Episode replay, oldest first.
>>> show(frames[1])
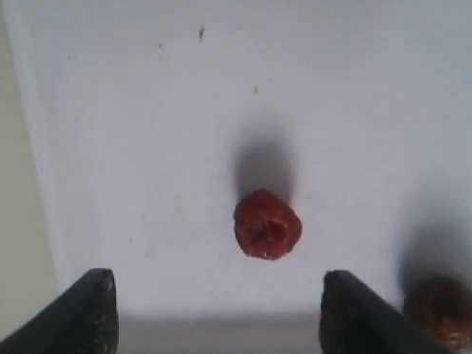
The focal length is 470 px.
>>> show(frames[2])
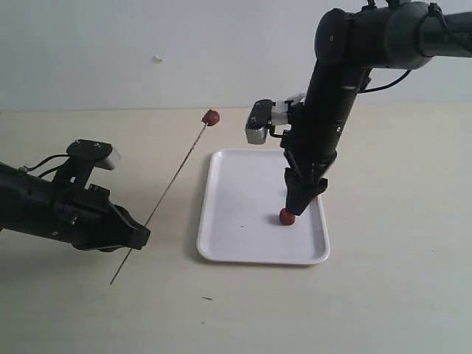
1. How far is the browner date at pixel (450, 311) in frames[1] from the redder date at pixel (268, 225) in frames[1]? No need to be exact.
It comes to 7 cm.
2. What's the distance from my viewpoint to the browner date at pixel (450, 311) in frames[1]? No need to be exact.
That's 17 cm.
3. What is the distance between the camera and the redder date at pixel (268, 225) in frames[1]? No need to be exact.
Depth: 17 cm.
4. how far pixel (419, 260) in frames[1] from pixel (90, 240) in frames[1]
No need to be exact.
Straight line: 13 cm.
